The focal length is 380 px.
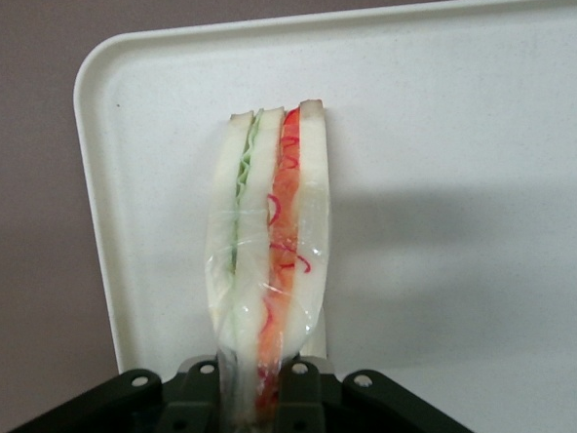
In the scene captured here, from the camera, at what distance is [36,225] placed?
221mm

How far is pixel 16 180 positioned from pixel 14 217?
0.022m

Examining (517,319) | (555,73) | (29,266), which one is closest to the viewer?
(555,73)

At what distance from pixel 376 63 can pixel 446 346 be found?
15.8 centimetres

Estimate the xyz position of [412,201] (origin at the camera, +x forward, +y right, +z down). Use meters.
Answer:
(0.198, 0.065, -0.008)

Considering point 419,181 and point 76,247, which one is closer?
point 419,181

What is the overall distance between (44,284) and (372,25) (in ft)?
0.770

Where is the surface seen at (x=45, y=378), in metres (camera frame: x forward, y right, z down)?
(0.238, -0.153, 0.102)

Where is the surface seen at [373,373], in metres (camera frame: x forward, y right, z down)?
(0.110, 0.025, 0.046)

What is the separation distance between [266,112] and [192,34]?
0.180ft

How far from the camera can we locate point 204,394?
10.5cm

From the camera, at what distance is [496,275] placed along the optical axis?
7.93 inches

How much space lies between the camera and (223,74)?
0.638 ft

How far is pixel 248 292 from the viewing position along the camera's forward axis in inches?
5.29

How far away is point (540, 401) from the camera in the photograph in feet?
0.695

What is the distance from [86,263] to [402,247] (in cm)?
18.1

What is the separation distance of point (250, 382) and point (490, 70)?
0.588 feet

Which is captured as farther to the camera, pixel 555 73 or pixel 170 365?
pixel 170 365

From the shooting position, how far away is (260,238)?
0.147 m

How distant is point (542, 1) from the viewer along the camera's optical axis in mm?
177

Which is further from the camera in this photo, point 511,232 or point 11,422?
point 11,422

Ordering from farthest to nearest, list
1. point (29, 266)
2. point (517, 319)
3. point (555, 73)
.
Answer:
1. point (29, 266)
2. point (517, 319)
3. point (555, 73)

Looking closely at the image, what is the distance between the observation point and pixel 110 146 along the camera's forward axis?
8.09 inches
